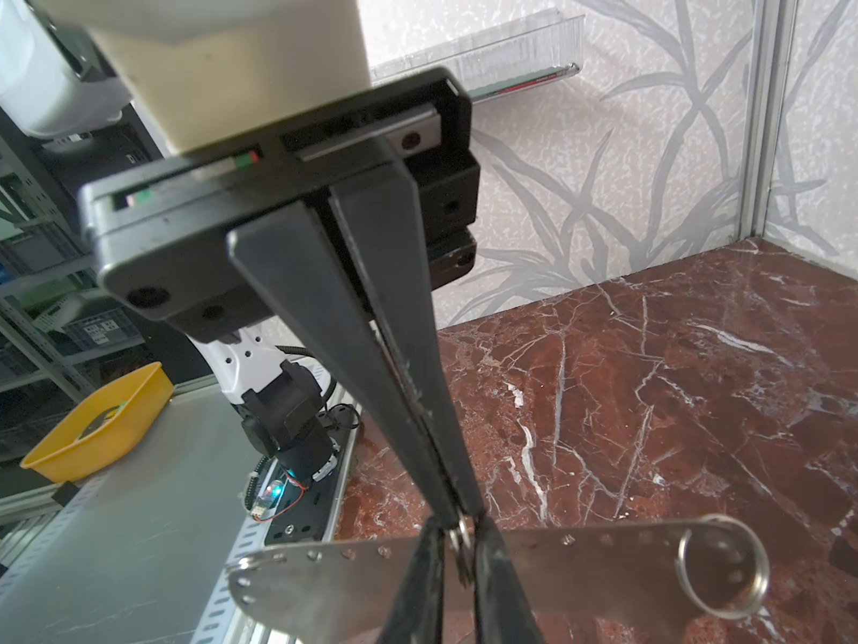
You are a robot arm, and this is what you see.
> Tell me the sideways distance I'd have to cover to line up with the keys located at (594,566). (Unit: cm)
Right 4.1 cm
